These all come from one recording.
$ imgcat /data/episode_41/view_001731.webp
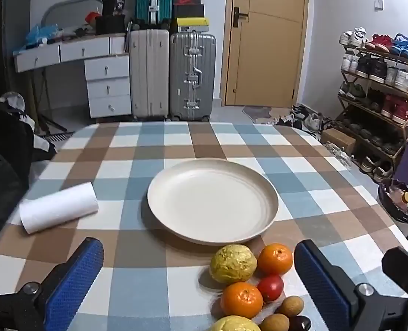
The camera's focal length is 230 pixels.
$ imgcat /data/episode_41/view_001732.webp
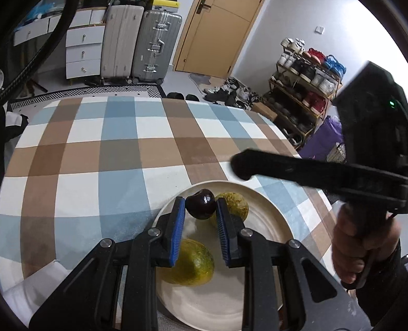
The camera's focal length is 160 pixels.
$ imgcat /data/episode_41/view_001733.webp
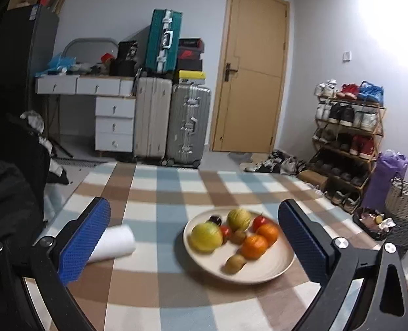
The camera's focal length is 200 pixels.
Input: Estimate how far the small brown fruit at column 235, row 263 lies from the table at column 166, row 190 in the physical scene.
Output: 297 mm
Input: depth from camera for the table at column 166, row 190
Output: 532 mm
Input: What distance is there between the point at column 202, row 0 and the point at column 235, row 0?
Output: 445 mm
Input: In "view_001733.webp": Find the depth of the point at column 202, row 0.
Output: 1795 mm
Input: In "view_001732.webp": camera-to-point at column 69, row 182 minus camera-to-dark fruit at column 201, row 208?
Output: 36 mm
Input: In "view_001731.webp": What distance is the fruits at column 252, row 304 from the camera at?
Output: 184 mm
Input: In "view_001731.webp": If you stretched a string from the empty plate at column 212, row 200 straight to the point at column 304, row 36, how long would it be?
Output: 2684 mm
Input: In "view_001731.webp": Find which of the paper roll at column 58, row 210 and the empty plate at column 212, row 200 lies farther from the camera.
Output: the empty plate
